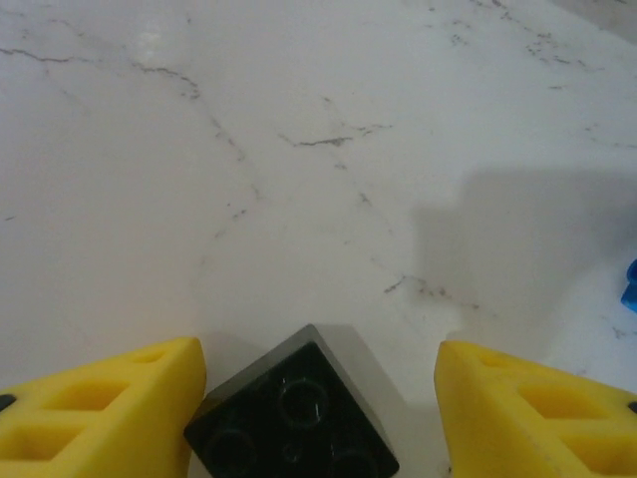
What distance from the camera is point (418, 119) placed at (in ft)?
0.323

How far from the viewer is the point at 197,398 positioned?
0.091m

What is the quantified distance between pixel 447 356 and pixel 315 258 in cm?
3.8

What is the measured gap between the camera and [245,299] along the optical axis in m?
0.096

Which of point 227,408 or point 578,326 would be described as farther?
point 578,326

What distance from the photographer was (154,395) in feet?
0.228

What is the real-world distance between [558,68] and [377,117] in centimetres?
4.9

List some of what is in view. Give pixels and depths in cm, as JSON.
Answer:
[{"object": "black lego", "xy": [292, 414], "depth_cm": 7.6}]

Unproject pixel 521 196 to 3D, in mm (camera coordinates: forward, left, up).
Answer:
(99, -52, 11)

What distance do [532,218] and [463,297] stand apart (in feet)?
0.089

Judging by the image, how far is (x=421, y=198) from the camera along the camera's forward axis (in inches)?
3.86

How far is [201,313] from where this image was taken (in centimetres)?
9.5

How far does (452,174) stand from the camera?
3.88 inches

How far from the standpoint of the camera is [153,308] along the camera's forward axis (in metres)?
0.095

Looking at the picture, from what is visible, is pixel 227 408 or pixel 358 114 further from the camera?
pixel 358 114

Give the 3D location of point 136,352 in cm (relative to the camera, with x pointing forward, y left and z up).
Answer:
(8.3, 3.9, -2.4)
